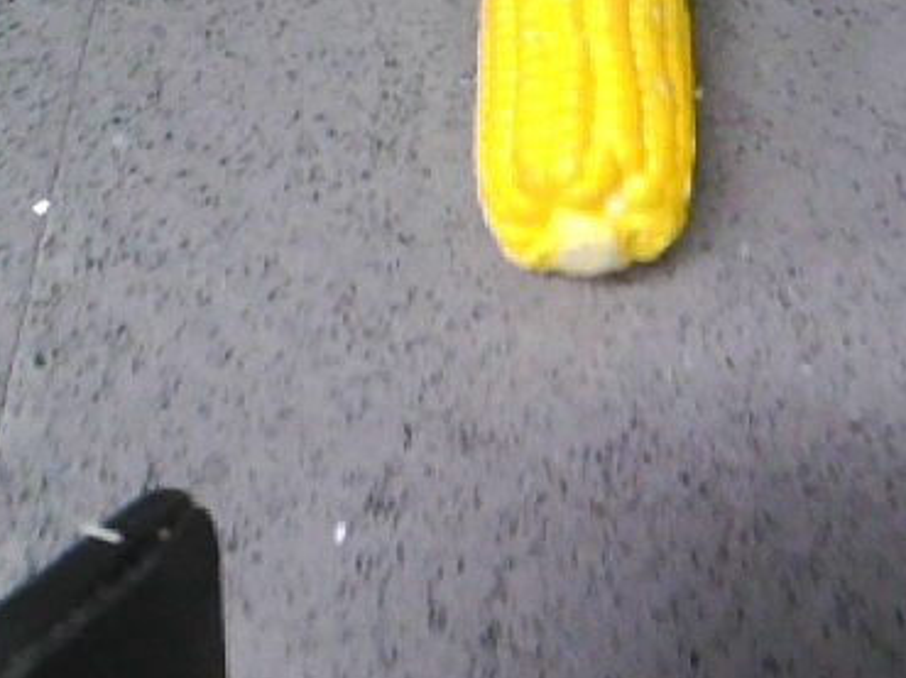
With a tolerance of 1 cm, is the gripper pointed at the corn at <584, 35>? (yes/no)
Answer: no
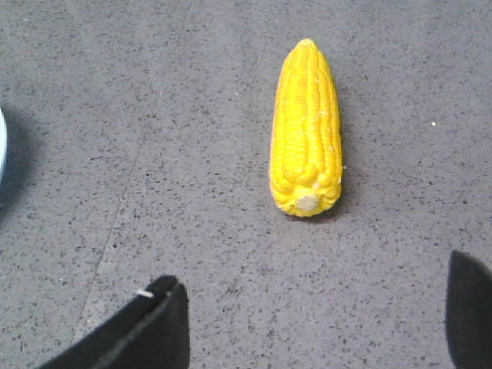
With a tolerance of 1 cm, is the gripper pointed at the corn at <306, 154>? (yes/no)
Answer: no
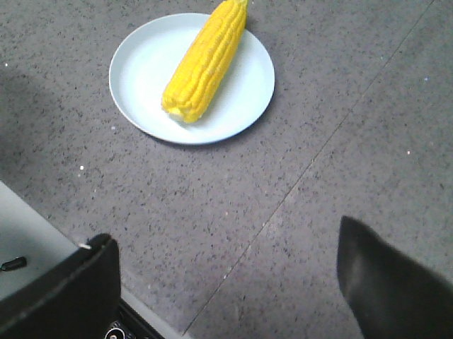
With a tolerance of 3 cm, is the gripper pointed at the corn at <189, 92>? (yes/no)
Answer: no
